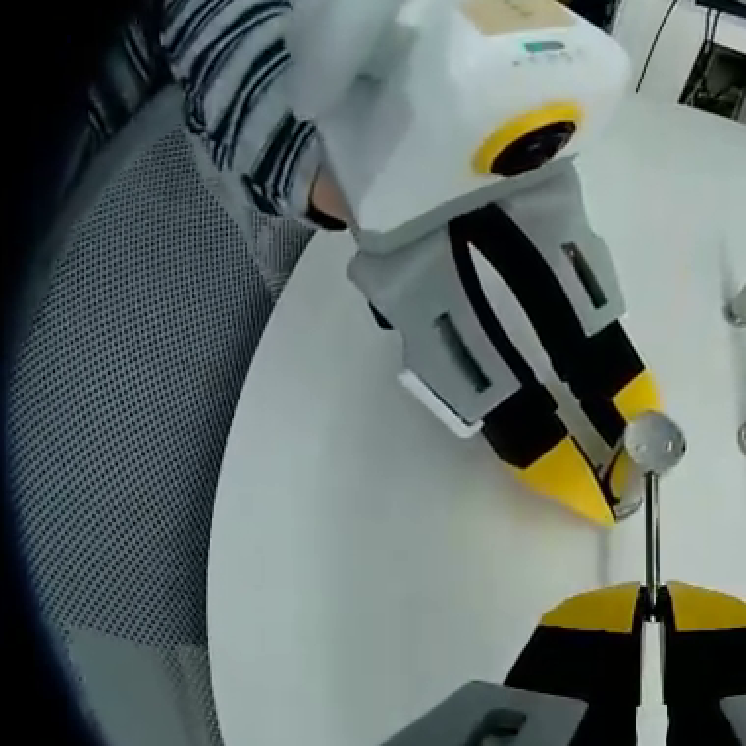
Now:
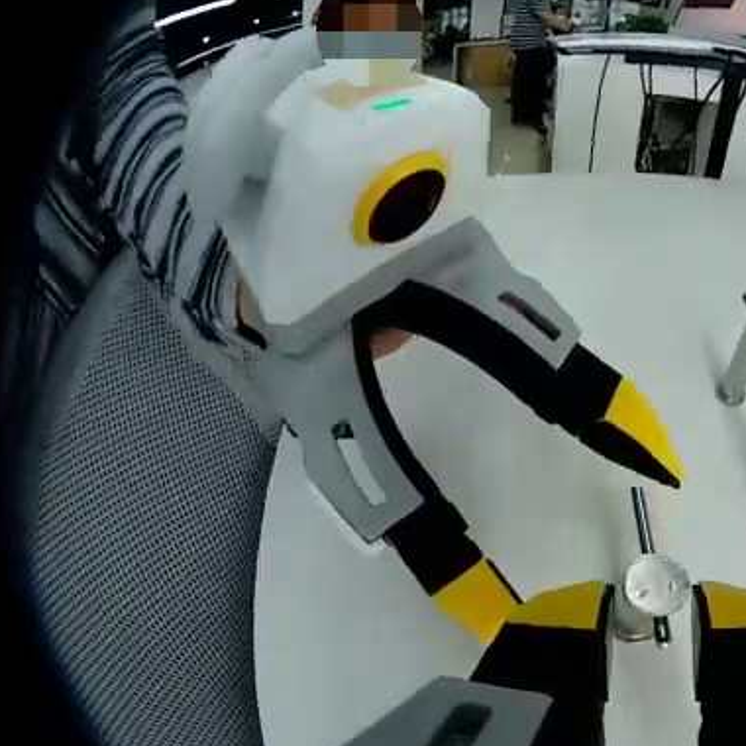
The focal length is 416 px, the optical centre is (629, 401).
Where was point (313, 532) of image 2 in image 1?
[309, 373]
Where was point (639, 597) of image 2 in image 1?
[637, 453]
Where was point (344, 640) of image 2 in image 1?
[320, 484]
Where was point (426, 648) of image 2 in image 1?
[404, 498]
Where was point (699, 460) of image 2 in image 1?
[699, 367]
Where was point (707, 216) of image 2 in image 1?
[745, 160]
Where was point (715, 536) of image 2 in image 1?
[702, 439]
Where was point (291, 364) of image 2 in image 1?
moved
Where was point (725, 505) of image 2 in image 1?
[716, 413]
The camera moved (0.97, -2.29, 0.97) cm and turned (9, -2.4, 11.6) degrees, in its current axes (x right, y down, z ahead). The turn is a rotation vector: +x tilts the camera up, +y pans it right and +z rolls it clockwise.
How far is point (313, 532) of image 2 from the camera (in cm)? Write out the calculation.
Match in image 1: (309, 373)
Lens distortion: too large to triangulate
Estimated depth ≈ 15.7 cm
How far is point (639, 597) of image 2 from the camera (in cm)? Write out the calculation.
Match in image 1: (637, 453)
Lens distortion: too large to triangulate
Estimated depth ≈ 10.9 cm
